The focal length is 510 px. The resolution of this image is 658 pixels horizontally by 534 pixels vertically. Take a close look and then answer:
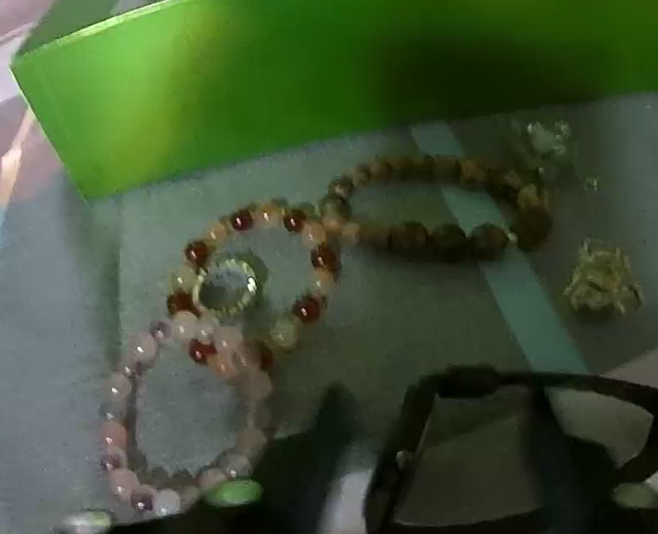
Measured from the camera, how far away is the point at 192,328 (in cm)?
15.1

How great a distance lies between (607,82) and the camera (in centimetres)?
18.6

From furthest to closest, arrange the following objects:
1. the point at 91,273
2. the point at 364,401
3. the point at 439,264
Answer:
the point at 91,273
the point at 439,264
the point at 364,401

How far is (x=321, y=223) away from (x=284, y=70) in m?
0.055

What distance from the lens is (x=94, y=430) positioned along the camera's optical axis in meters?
0.137

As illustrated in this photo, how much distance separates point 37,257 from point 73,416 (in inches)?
3.01

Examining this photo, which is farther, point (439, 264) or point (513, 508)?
point (439, 264)

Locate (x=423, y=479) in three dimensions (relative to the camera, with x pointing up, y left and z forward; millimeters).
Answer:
(-52, -21, 116)

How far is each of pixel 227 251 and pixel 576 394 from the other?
0.116 meters

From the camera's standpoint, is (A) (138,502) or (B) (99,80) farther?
(B) (99,80)

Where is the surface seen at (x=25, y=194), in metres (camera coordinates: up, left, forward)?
(0.034, 0.149, 0.214)

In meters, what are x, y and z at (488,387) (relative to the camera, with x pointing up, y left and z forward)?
(-0.031, -0.040, 0.123)

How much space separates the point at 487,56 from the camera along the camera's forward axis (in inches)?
6.78

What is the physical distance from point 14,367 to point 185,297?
0.074m

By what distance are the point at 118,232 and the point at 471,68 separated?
147 millimetres

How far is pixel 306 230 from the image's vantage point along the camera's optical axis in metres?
0.167

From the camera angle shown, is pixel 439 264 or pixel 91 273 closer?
pixel 439 264

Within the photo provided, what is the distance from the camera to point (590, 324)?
0.132 meters

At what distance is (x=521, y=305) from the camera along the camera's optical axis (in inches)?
5.52

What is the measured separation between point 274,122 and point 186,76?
39 millimetres

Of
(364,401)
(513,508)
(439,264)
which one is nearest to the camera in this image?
(513,508)

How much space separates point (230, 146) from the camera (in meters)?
0.189

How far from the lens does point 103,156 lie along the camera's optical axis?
0.591 ft
